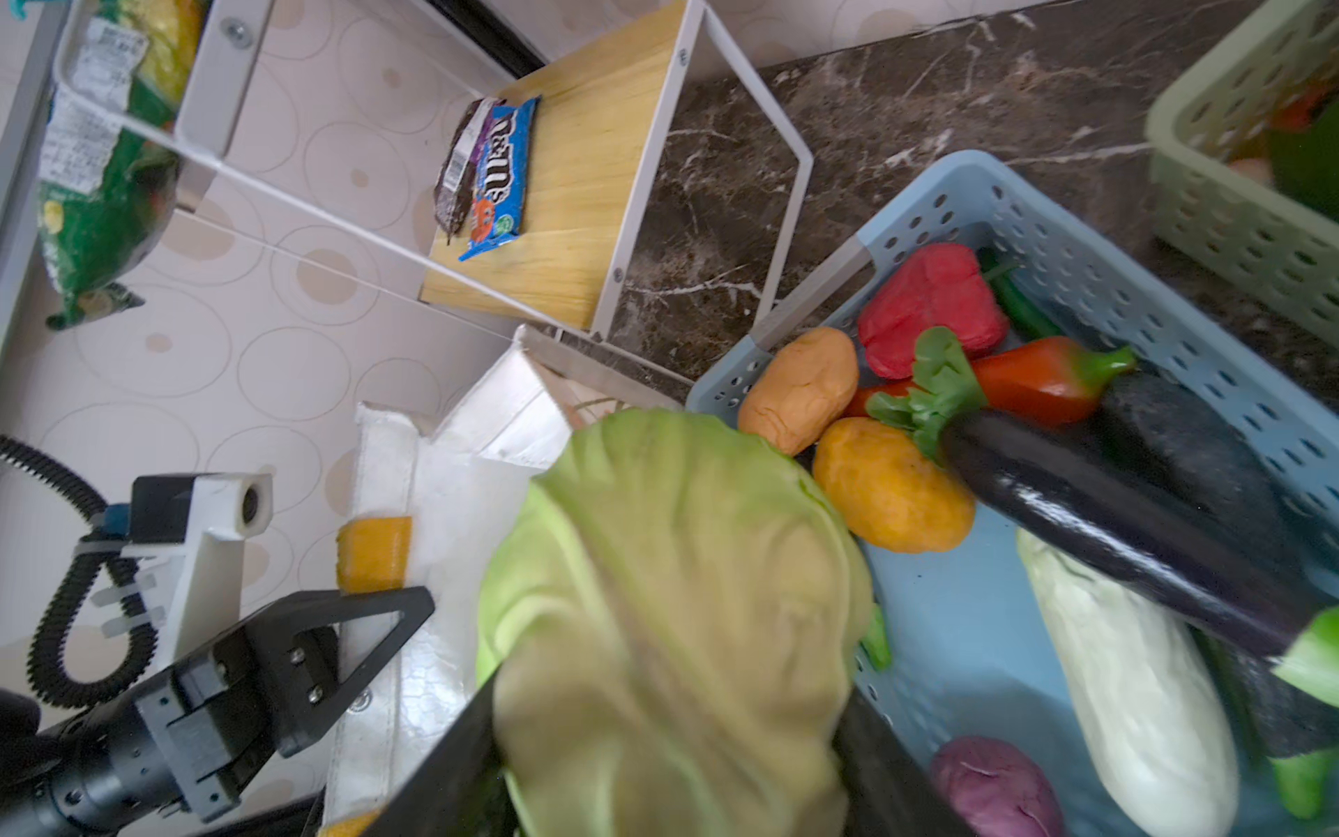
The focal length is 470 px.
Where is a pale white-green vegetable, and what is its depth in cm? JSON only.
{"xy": [1137, 675], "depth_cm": 18.7}
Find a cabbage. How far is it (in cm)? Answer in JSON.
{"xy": [676, 605], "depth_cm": 7.2}
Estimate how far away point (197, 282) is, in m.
0.469
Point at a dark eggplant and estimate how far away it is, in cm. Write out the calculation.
Location: (1099, 513)
Edges: (1129, 587), (1179, 500)
Size in pixels = √((1179 − 1129)² + (587 − 500)²) = 100 px
True size ≈ 3.6 cm
Depth = focal length × true size ÷ size in pixels = 470 × 3.6 ÷ 100 = 16.9 cm
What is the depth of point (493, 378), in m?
0.234
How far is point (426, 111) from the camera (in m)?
0.566
